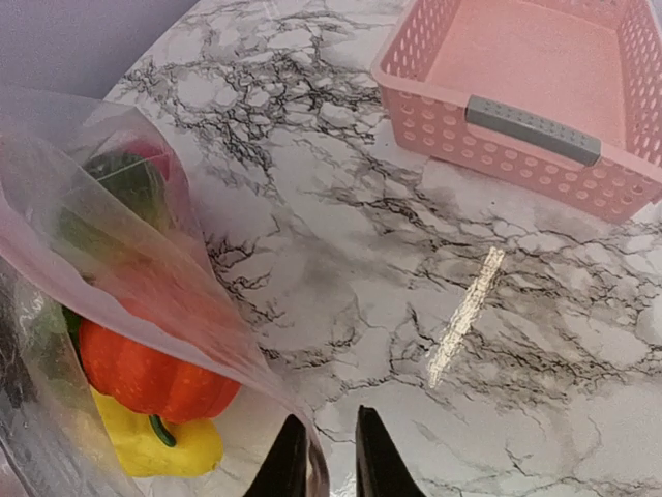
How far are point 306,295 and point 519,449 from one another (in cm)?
17.9

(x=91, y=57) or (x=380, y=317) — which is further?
(x=91, y=57)

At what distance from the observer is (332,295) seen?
24.4 cm

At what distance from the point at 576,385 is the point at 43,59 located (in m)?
0.736

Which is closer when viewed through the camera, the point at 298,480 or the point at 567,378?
the point at 298,480

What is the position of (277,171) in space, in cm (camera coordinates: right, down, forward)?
(-3.8, -6.3, 29.5)

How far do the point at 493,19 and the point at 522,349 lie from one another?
13.17 inches

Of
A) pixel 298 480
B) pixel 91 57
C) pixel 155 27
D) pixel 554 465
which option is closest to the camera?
pixel 298 480

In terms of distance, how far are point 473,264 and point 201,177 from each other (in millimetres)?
246

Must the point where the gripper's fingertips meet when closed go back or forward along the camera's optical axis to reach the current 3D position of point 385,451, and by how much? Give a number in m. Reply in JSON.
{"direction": "back", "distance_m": 0.024}

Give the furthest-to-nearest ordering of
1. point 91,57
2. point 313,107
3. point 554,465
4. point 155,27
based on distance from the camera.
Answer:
1. point 155,27
2. point 91,57
3. point 313,107
4. point 554,465

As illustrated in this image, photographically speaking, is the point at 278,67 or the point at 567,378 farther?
the point at 278,67

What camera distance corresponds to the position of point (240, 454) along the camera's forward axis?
216 millimetres

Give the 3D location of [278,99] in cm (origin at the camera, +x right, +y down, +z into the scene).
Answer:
(-4.4, -14.3, 33.0)

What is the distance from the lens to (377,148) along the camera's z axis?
0.279 metres

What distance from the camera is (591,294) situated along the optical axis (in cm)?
19.5

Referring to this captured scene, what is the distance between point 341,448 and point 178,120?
38.2 centimetres

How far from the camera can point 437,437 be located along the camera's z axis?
19.2cm

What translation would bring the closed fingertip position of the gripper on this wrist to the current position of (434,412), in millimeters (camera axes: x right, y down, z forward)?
(67, 52, 104)

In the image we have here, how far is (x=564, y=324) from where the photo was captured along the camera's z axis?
7.67 inches

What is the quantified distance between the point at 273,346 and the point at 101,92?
52.3 centimetres

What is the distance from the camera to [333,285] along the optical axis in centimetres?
24.6

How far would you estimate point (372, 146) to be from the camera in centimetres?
28.1

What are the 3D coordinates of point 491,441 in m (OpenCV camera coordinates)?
(0.104, 0.121, 0.181)

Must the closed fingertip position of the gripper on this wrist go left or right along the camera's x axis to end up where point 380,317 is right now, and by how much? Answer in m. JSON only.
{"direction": "right", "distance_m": 0.035}

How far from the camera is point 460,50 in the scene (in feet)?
0.968

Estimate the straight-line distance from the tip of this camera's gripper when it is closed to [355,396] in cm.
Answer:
13.0
